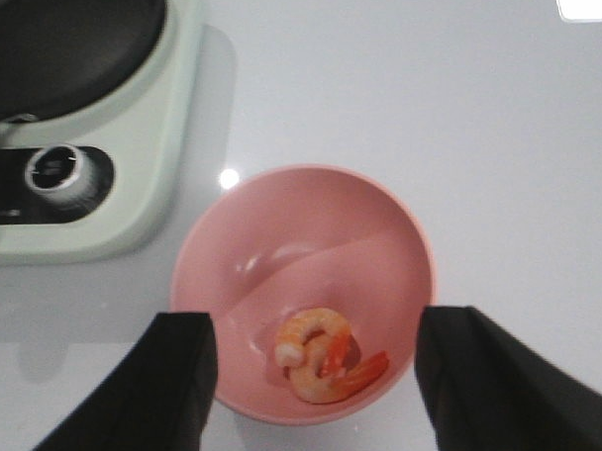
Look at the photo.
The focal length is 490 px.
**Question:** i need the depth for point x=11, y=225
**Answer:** 0.276 m

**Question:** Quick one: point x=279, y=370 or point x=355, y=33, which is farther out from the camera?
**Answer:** point x=355, y=33

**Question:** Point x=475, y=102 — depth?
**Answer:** 0.345 m

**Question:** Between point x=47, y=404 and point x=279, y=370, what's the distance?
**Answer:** 0.143 m

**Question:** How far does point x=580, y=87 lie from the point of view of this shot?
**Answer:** 0.341 m

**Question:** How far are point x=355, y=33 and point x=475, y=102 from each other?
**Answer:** 0.110 m

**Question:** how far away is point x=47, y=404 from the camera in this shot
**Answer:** 0.294 m

